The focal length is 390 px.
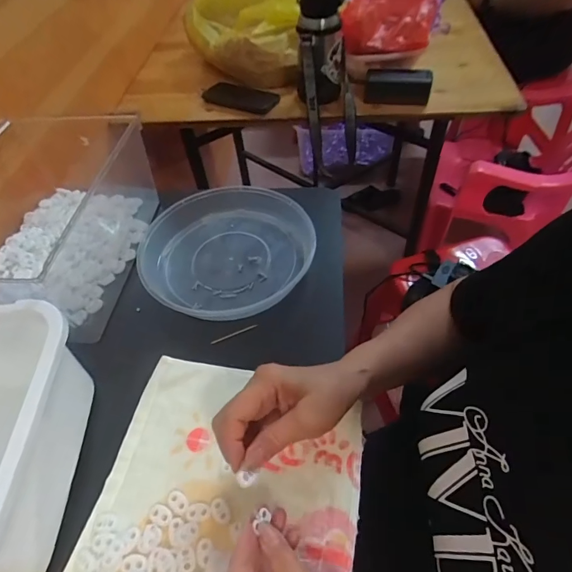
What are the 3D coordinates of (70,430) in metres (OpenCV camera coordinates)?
(-0.224, 0.151, 0.410)

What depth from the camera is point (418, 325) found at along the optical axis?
41.2 centimetres

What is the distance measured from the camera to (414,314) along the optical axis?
0.43m

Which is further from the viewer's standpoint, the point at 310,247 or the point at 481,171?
the point at 481,171

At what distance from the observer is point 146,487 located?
38.1 cm

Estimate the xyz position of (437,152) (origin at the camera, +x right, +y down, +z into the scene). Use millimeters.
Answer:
(455, -400, 1184)

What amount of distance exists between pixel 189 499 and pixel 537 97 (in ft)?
5.25

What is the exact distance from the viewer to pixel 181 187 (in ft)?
5.29

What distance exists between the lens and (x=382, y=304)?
37.60 inches

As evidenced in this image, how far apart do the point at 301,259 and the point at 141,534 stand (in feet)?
1.19

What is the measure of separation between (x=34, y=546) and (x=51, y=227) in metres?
0.41

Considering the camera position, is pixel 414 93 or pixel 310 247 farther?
pixel 414 93

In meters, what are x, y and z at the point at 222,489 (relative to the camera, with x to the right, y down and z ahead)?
(-0.060, 0.194, 0.376)

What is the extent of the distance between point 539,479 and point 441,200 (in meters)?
0.95

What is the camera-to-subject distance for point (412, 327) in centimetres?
41.0

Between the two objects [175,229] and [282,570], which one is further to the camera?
[175,229]

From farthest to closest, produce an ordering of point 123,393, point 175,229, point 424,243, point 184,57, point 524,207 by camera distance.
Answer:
point 424,243 > point 524,207 > point 184,57 > point 175,229 > point 123,393

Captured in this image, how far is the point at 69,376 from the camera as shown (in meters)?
0.42

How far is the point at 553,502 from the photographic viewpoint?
1.536 feet

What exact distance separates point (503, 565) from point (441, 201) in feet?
3.79

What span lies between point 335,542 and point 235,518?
9.1 centimetres

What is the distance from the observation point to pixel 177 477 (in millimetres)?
384

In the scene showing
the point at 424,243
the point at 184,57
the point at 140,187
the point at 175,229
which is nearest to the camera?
the point at 175,229
